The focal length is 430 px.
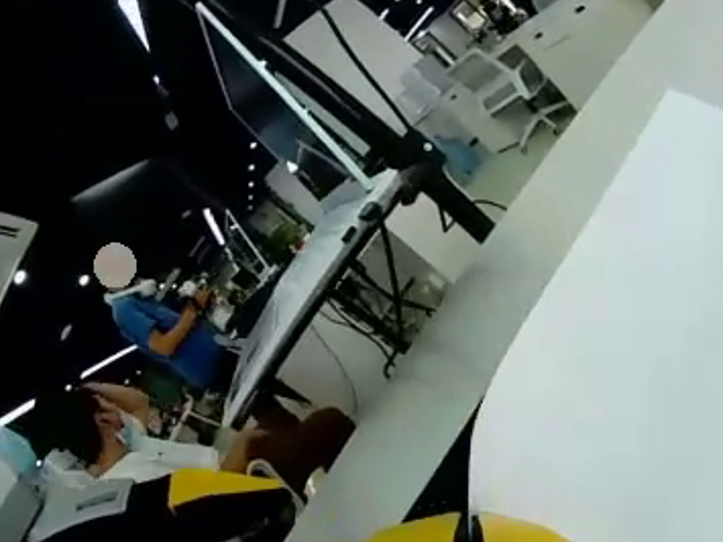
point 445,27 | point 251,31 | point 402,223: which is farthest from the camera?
point 445,27

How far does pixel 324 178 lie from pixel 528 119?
296.5 cm

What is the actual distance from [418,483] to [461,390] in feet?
0.248

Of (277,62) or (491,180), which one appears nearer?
(277,62)

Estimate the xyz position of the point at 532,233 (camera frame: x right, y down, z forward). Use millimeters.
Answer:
(156, -38, 376)

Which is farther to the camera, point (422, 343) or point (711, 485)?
point (422, 343)

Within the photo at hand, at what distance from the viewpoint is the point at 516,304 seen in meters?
0.314

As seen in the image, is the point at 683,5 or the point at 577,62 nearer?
the point at 683,5

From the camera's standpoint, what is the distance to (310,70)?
48.9 cm

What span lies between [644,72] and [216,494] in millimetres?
600

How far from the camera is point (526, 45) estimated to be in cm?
234.9

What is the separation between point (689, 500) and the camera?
0.096 meters

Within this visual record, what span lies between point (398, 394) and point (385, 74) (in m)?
4.429

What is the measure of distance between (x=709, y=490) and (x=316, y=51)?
4792mm

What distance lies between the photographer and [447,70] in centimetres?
307.3

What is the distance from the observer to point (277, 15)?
3938 millimetres

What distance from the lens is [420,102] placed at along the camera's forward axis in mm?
3792

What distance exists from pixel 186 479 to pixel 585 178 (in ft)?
1.284

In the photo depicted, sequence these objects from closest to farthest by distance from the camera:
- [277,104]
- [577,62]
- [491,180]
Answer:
[277,104] → [577,62] → [491,180]

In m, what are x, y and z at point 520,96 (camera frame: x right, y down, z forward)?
(1.034, -1.253, 2.697)

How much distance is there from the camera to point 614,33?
5.823 feet

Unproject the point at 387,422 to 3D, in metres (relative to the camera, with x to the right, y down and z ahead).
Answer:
(0.021, 0.133, 0.363)

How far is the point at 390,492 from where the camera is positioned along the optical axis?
0.931 feet
